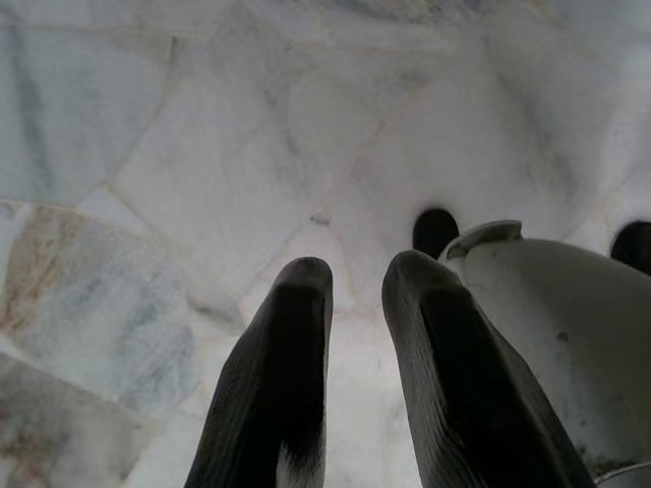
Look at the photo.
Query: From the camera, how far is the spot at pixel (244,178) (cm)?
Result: 64.0cm
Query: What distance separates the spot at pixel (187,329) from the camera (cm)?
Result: 68.3cm
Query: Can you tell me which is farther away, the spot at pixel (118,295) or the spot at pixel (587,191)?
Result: the spot at pixel (118,295)
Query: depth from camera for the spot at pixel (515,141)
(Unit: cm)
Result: 58.3cm
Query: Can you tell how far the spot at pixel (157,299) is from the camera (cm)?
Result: 68.6cm
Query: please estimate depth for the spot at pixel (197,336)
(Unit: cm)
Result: 68.2cm
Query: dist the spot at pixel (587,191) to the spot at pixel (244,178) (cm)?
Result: 49.9cm
